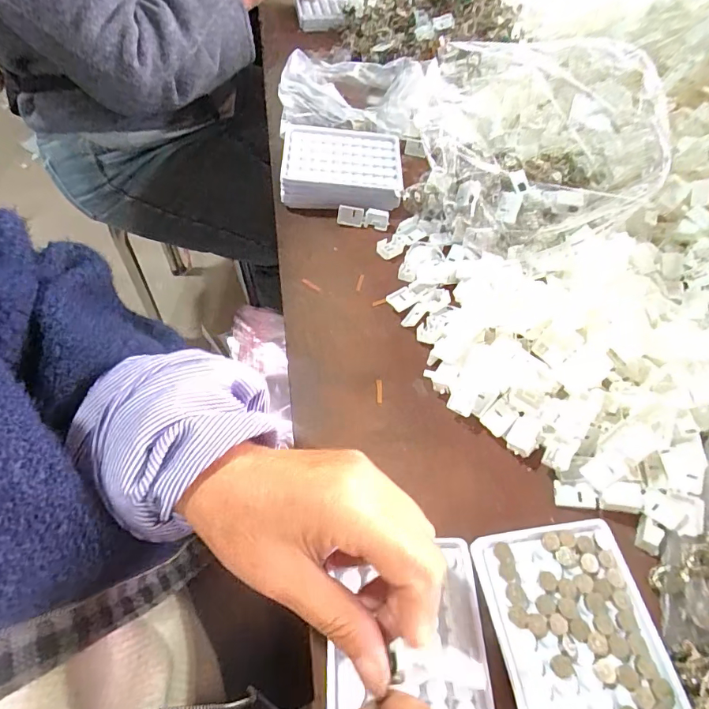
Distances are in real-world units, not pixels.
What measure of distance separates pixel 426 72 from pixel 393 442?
1.536 feet

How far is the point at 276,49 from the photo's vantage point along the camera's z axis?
85.4cm

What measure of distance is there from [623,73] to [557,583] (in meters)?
0.411

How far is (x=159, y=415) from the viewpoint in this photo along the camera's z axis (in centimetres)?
23.1

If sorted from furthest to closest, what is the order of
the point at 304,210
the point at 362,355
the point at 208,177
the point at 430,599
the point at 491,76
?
the point at 208,177 → the point at 491,76 → the point at 304,210 → the point at 362,355 → the point at 430,599

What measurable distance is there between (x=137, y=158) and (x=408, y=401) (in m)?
0.638

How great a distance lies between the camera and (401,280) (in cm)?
44.6

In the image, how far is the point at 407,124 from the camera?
531 mm

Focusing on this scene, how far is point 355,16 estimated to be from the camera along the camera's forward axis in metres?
0.772

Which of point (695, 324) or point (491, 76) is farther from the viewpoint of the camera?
point (491, 76)

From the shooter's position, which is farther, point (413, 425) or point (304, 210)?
point (304, 210)

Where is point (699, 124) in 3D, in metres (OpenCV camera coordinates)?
(0.368, -0.246, 0.474)

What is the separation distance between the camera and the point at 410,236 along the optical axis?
480mm

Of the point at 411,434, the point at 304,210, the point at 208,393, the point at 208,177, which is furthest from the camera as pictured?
the point at 208,177

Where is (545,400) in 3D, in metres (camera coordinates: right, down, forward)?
(0.152, 0.037, 0.351)

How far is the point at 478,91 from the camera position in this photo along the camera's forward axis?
1.941 feet

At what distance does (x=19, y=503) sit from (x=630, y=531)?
37.2 cm

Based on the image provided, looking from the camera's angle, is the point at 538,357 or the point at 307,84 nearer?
the point at 538,357

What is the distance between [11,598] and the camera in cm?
19.2

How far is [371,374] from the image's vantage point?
0.386 metres

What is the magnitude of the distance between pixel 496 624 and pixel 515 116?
57.3 cm

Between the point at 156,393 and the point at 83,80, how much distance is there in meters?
0.550

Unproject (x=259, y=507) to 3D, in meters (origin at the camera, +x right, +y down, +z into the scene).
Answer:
(-0.043, 0.069, 0.200)
